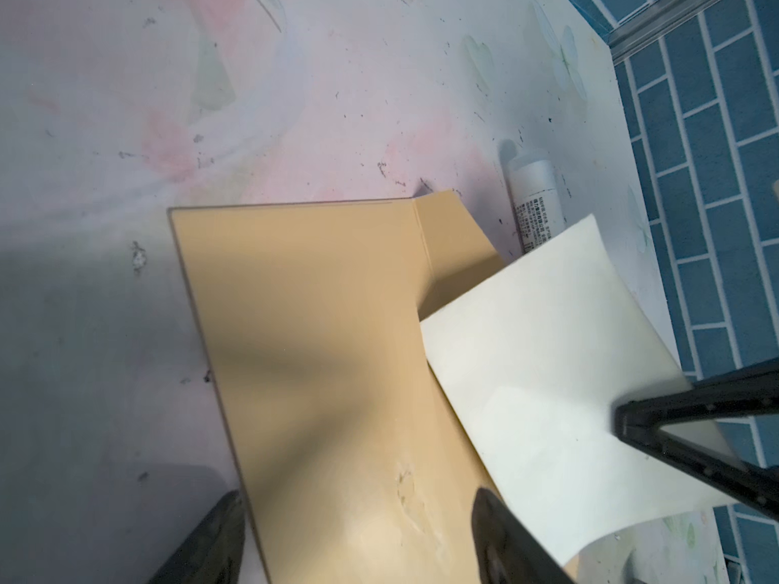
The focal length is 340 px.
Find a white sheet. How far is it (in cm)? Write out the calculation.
Pixel: (542, 348)
Endpoints: (499, 272), (642, 521)
Span in the image = √((642 − 499)² + (521 − 272)²) = 287 px
Real span ≈ 13.1 cm
Distance = focal length × real span / span in the image = 340 × 13.1 / 287 = 15.5 cm
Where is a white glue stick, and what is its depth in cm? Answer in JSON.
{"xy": [532, 184], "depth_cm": 21.4}
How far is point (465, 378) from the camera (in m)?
0.158
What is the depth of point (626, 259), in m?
0.379
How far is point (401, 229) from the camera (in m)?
0.160
